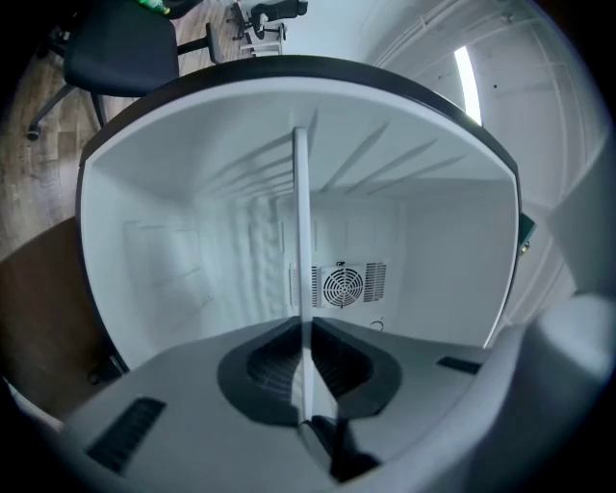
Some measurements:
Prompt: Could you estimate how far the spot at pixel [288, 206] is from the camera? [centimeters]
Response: Around 24.2 centimeters.

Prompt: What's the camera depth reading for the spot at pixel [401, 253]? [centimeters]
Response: Depth: 27.5 centimeters.

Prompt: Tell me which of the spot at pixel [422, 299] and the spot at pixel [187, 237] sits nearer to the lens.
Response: The spot at pixel [187, 237] is the nearer one.

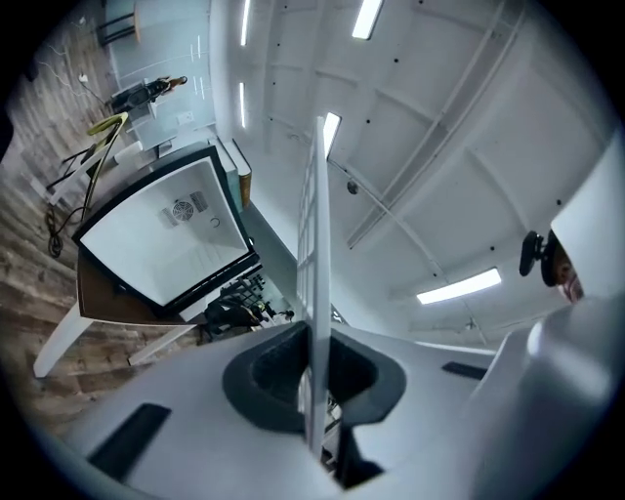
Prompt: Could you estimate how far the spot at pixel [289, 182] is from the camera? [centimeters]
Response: Around 397.4 centimeters.

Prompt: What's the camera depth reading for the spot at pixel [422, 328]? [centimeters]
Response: Depth: 273.6 centimeters.

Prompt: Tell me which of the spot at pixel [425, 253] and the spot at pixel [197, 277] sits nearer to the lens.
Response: The spot at pixel [197, 277] is the nearer one.

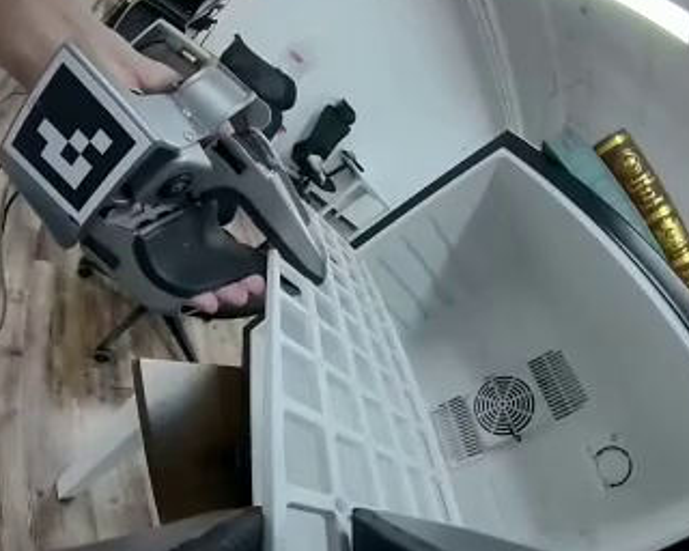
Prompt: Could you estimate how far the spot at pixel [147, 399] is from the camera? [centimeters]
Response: Around 32.1 centimeters.

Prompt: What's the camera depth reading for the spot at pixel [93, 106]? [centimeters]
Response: Depth: 9.7 centimeters.

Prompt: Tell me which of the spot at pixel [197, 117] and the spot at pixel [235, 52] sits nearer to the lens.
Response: The spot at pixel [197, 117] is the nearer one.

